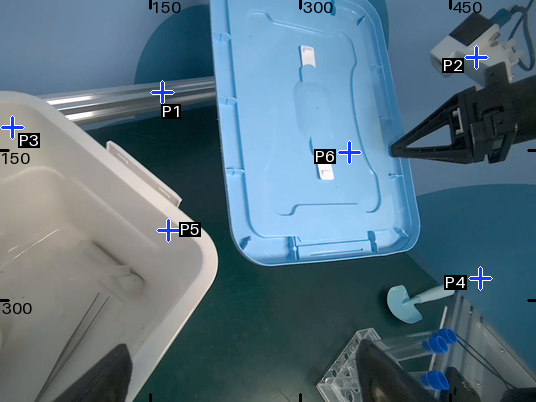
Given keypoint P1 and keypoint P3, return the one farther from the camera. keypoint P1
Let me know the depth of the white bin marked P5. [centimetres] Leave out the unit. 18.8
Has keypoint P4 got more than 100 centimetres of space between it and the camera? No
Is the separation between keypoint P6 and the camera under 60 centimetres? Yes
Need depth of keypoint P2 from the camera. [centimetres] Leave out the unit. 28.2
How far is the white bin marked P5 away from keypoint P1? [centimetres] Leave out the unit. 31.6
